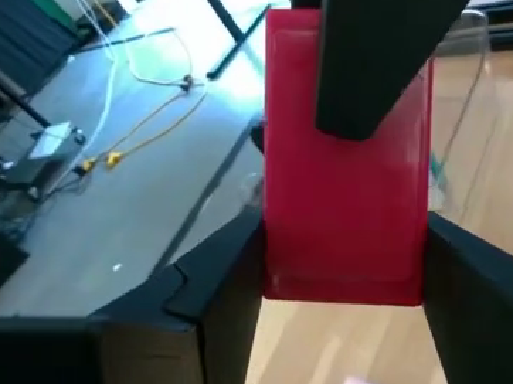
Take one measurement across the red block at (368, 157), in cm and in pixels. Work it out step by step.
Actual span ≈ 3.4 cm
Edge pixels: (265, 156), (428, 158)
Span in pixels = √((428 - 265)² + (158 - 156)²) = 163 px
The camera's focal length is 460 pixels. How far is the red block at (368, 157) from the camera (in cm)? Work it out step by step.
Depth = focal length × actual span / span in pixels = 460 × 3.4 / 163 = 9.6 cm
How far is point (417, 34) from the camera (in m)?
0.081
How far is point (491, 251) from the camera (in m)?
0.081
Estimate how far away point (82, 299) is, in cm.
205.8
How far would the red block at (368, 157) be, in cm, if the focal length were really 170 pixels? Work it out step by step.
Depth = focal length × actual span / span in pixels = 170 × 3.4 / 163 = 3.5 cm
